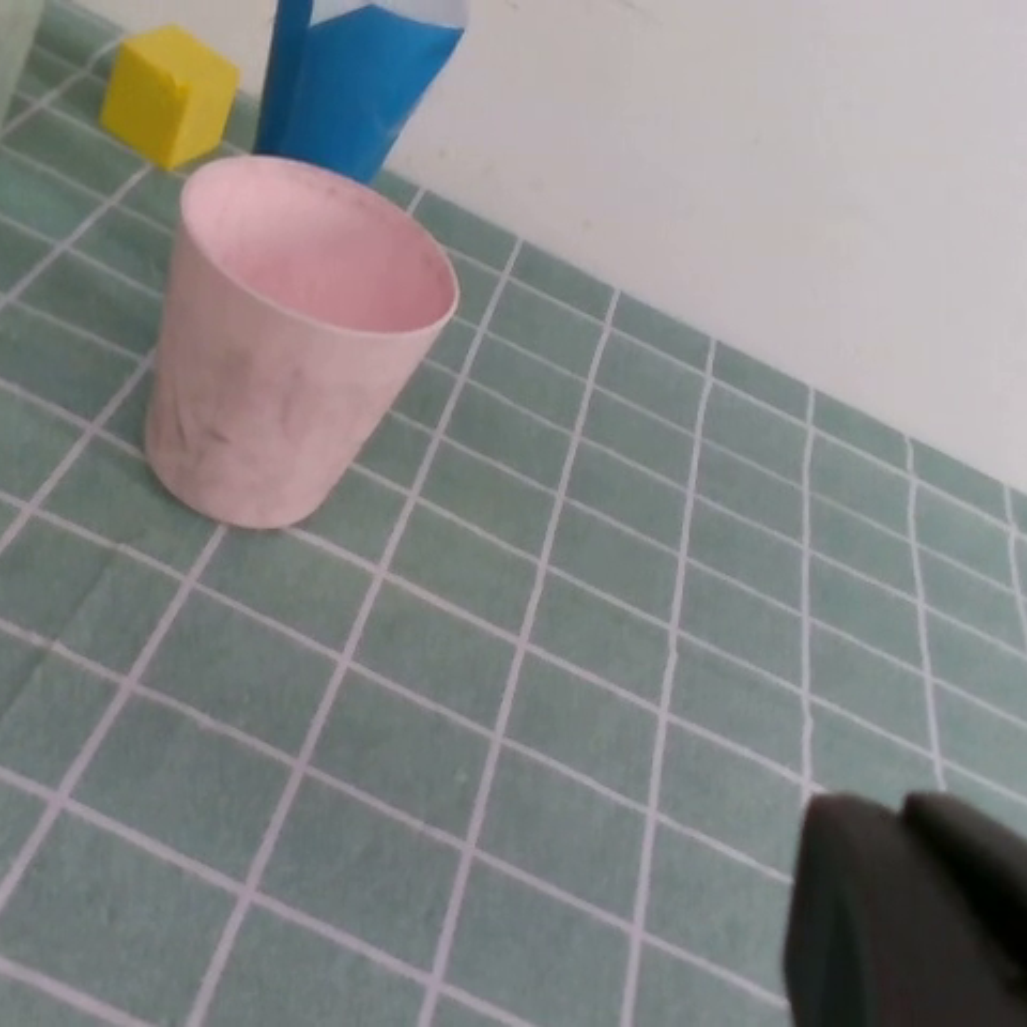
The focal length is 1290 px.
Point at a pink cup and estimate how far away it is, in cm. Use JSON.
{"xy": [311, 294], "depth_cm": 39.3}
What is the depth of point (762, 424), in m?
0.55
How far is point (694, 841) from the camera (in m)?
0.37
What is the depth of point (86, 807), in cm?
30.1
